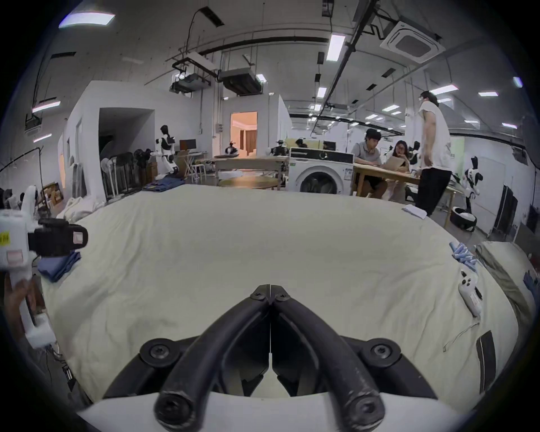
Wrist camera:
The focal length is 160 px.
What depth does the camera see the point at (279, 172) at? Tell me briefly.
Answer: Close to 64.6 inches.
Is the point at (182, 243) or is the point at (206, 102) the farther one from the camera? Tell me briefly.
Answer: The farther one is the point at (206, 102).
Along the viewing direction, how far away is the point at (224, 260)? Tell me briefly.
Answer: I'd say 14.1 inches.
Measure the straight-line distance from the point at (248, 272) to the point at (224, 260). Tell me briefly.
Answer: Roughly 2.8 inches.
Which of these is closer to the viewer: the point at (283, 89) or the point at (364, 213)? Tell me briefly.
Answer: I'd say the point at (364, 213).
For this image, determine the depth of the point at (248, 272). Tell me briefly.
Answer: Depth: 12.8 inches.
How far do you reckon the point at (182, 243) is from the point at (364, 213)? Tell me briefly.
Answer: Approximately 29.4 inches.
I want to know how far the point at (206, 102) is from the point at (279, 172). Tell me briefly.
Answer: Just about 221.8 inches.
